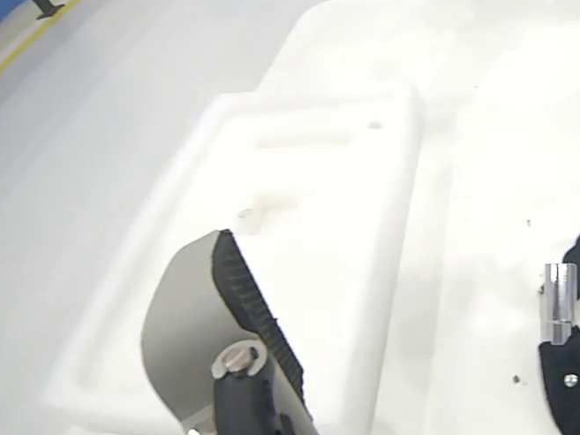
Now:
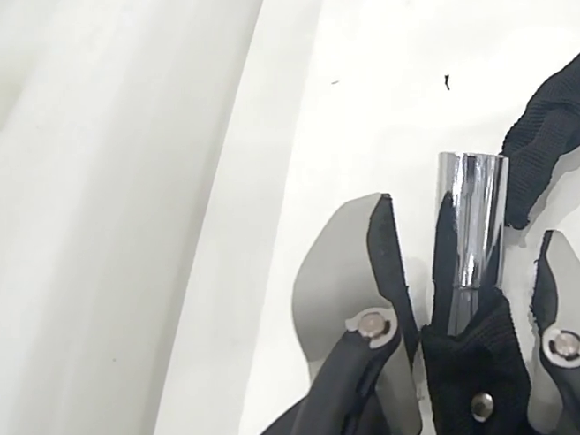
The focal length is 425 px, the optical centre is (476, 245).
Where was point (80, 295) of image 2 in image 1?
[354, 320]
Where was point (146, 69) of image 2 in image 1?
[376, 207]
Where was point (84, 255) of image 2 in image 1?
[356, 300]
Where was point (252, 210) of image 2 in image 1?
[424, 285]
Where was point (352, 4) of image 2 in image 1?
[471, 174]
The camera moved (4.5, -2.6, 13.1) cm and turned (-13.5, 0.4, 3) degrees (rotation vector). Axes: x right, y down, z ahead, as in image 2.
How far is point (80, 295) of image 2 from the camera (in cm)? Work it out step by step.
In image 1: (354, 320)
Lens distortion: too large to triangulate
Depth ≈ 11.9 cm
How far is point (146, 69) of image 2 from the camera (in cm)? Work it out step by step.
In image 1: (376, 207)
Lens distortion: too large to triangulate
Depth ≈ 14.6 cm
